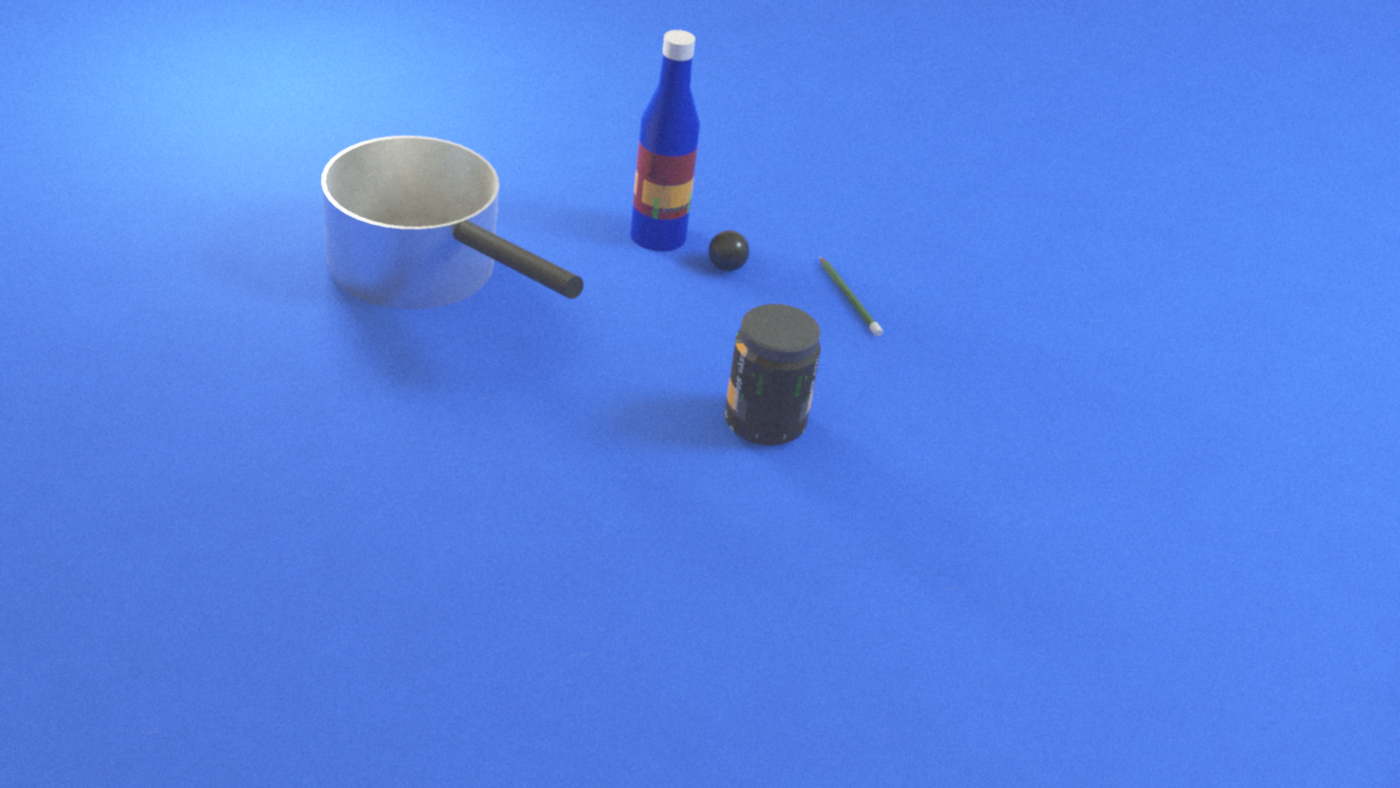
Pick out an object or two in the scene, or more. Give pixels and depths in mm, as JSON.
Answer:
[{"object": "ball", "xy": [729, 250], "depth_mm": 1708}, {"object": "bottle", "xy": [667, 152], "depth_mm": 1679}]

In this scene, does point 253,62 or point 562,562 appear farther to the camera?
point 253,62

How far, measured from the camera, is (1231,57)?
2267 mm

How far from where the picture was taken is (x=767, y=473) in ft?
4.905

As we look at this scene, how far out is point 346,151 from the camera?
5.454 ft

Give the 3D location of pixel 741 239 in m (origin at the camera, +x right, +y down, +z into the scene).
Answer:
(0.042, -0.158, 1.716)

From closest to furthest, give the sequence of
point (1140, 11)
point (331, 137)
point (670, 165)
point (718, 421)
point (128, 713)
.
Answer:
point (128, 713)
point (718, 421)
point (670, 165)
point (331, 137)
point (1140, 11)

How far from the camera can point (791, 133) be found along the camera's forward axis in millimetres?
1978

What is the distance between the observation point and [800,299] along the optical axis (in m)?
1.712

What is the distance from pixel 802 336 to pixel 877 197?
46.0 centimetres

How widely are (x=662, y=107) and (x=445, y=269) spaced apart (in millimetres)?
269

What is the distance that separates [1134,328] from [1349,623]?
420 mm

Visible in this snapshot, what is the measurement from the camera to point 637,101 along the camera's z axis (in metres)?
1.998

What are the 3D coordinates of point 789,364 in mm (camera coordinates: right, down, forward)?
(78, -26, 1466)

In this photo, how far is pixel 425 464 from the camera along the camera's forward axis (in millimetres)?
1456

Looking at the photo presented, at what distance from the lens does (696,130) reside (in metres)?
1.681

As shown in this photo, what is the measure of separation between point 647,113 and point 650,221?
11.7 cm

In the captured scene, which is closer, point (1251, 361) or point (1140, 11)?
point (1251, 361)
